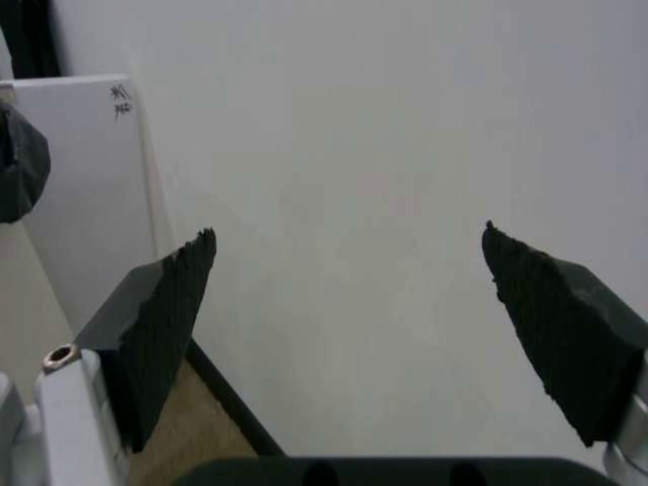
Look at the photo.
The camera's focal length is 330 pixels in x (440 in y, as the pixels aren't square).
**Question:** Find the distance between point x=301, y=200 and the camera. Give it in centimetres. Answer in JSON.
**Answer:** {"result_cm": 35.6}

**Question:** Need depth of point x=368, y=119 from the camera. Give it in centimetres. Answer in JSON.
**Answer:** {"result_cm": 27.8}

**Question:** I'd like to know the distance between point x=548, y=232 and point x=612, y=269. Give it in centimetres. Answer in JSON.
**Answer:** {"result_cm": 3.6}

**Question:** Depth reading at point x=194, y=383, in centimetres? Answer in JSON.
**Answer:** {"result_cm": 65.2}

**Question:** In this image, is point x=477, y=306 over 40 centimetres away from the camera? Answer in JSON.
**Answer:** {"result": false}

